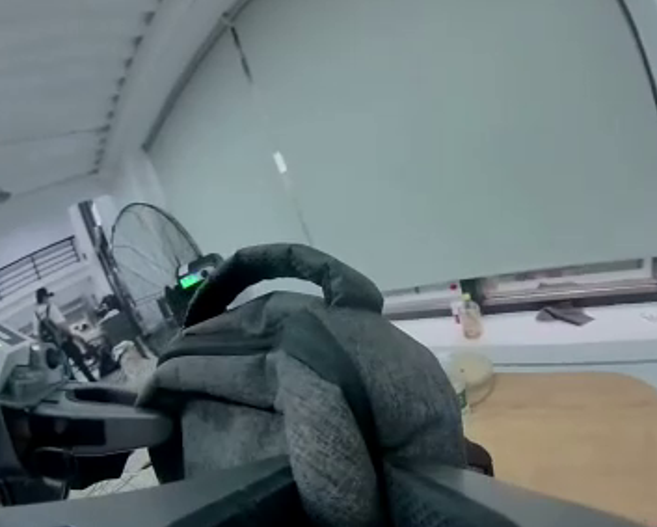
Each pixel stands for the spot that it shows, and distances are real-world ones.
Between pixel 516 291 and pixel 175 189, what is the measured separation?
11.214ft

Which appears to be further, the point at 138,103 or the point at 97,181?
the point at 97,181

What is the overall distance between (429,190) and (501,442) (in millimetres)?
1213

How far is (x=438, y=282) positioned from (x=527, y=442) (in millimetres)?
1052

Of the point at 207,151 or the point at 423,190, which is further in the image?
the point at 207,151

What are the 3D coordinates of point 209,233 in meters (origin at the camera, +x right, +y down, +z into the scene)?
(-1.230, -0.331, 2.863)

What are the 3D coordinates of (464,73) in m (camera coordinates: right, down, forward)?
(0.614, -0.920, 1.164)

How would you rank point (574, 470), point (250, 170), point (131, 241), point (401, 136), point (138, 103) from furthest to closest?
point (131, 241)
point (138, 103)
point (250, 170)
point (401, 136)
point (574, 470)

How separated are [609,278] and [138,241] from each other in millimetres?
4930

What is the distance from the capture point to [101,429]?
14.3 cm

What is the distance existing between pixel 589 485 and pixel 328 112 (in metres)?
2.00

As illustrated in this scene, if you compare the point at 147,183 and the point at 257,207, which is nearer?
the point at 257,207

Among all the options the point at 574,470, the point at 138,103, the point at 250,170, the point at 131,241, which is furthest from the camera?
the point at 131,241

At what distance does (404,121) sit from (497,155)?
19.71 inches

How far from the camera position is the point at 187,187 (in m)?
2.89

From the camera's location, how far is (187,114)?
2551 mm

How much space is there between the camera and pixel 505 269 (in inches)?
50.74

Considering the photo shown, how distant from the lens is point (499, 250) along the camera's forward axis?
128.8 centimetres

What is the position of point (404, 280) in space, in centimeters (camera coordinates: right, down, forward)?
(46.2, 9.5, 167.4)

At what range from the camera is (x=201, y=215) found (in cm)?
285.3

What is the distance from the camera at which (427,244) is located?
1528 mm

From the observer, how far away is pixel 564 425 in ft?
1.82

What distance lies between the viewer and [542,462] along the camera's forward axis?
0.48 meters
